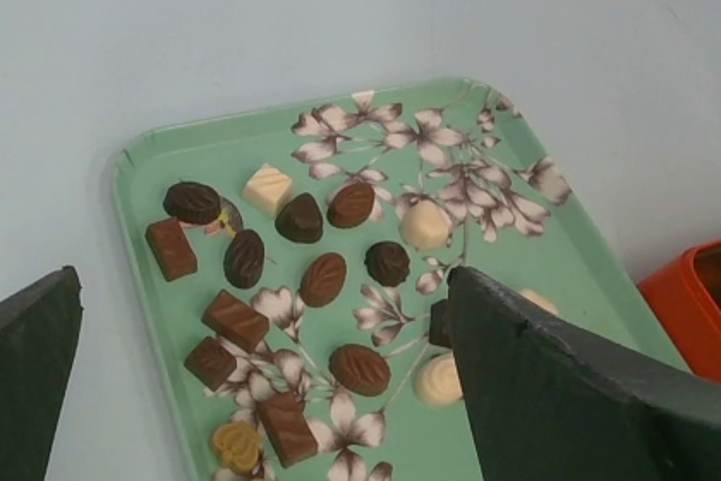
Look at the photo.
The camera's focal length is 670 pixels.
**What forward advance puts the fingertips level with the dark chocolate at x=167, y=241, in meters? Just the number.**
0.155

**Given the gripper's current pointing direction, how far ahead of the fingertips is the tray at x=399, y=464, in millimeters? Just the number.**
40

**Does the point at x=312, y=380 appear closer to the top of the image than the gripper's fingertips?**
no

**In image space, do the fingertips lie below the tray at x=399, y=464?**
no

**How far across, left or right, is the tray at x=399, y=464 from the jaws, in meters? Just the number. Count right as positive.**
0.072

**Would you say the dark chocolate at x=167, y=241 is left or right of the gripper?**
left

